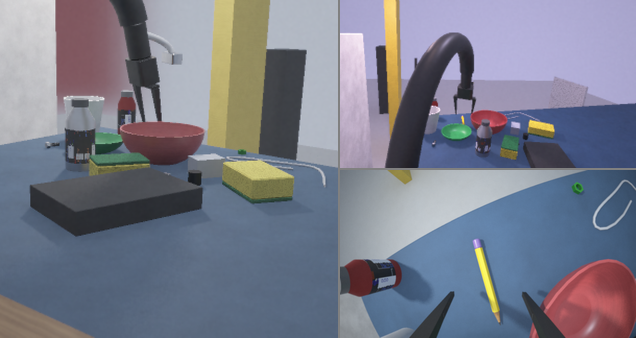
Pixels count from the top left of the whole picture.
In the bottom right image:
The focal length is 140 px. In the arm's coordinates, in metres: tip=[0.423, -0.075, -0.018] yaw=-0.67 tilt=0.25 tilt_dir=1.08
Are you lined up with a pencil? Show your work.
Pencil: at (487, 278)
Going straight down, the gripper lands at: (489, 288)
Gap right in the picture ≈ -0.003 m
Gap up in the picture ≈ 0.012 m
Picture right, in the arm's axes = (cos(yaw), sin(yaw)) = (cos(-0.67), sin(-0.67)) = (0.784, -0.621)
Picture up, in the arm's axes = (-sin(yaw), cos(yaw)) = (0.621, 0.784)
Move = gap right × picture right + gap up × picture up = -0.003 × (0.784, -0.621) + 0.012 × (0.621, 0.784) = (0.005, 0.011) m
New position = tip + move = (0.423, -0.075) + (0.005, 0.011) = (0.428, -0.064) m
Length of the move = √(0.005² + 0.011²) = 0.012 m
Lined up (within 0.02 m)? 0.012 < 0.02, so yes
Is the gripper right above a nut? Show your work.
Nut: at (579, 187)
Going straight down, the gripper lands at: (489, 288)
Gap right in the picture ≈ 0.140 m
Gap up in the picture ≈ 0.147 m
Picture right, in the arm's axes = (cos(yaw), sin(yaw)) = (cos(-0.67), sin(-0.67)) = (0.784, -0.621)
Picture up, in the arm's axes = (-sin(yaw), cos(yaw)) = (0.621, 0.784)
Move = gap right × picture right + gap up × picture up = 0.140 × (0.784, -0.621) + 0.147 × (0.621, 0.784) = (0.201, 0.028) m
New position = tip + move = (0.423, -0.075) + (0.201, 0.028) = (0.624, -0.047) m
Length of the move = √(0.201² + 0.028²) = 0.203 m
Lined up (within 0.02 m)? 0.203 ≥ 0.02, so no
